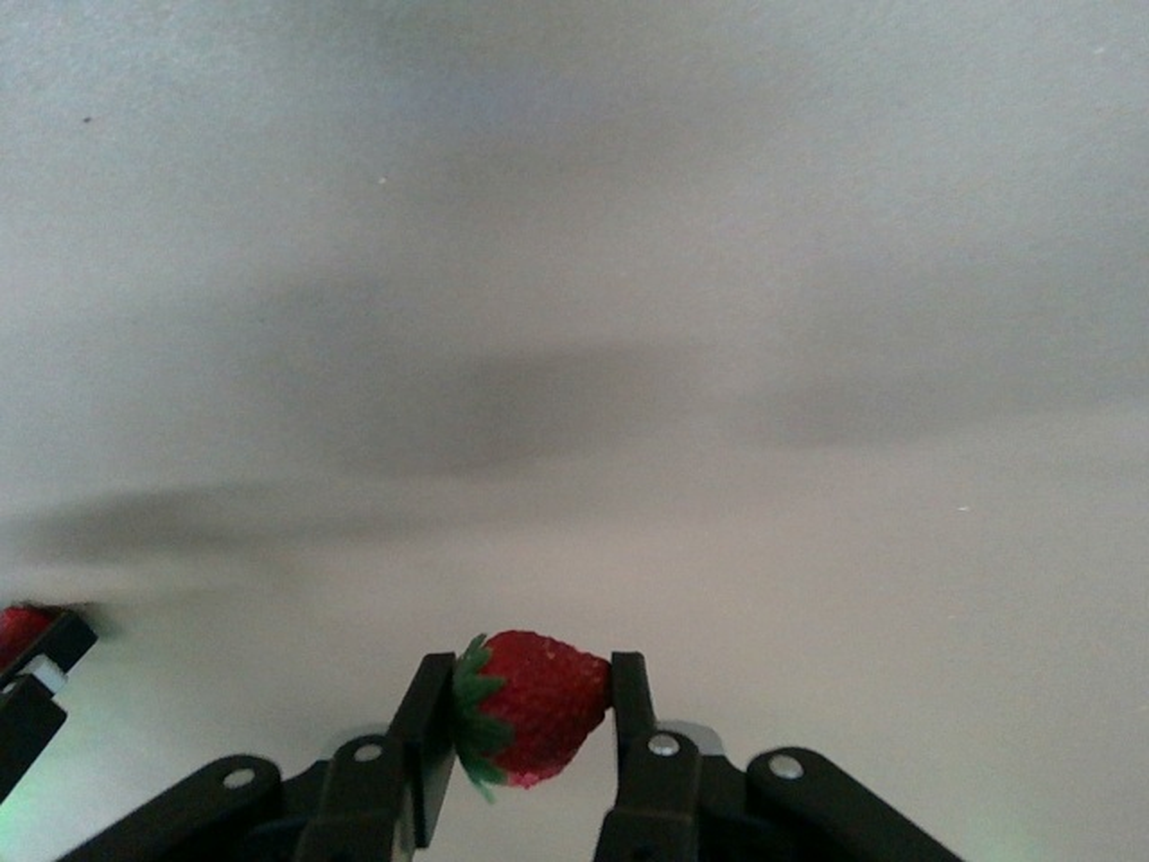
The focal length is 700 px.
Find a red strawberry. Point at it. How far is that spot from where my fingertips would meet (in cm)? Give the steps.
Where the fingertips would meet: pixel (533, 686), depth ≈ 16.4 cm
Red strawberry: pixel (532, 695), depth ≈ 14.3 cm
Ahead = object depth − fingertip depth = 14.3 − 16.4 = -2.1 cm
Right of the fingertips ≈ 0.1 cm
Down from the fingertips ≈ -0.6 cm
Distance = √(ahead² + right² + down²) = √((-2.1)² + 0.1² + (-0.6)²) = 2.2 cm
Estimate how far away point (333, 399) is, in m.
0.27
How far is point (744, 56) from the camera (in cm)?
17.7
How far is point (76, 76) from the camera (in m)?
0.20
